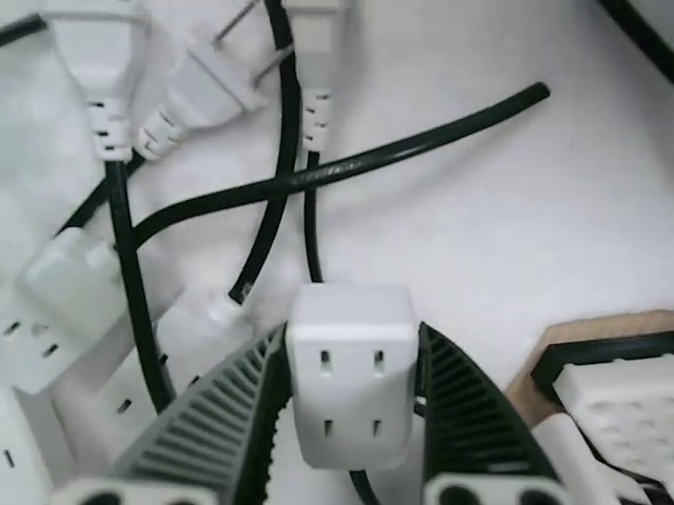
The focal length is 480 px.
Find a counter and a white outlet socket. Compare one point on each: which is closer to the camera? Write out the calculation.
Counter: at (548, 210), depth ≈ 13.8 cm
White outlet socket: at (350, 395), depth ≈ 11.5 cm
Depths: 11.5 < 13.8
Closer to the camera: white outlet socket
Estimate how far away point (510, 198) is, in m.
0.14
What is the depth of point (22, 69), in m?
0.12
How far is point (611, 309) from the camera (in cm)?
15.1
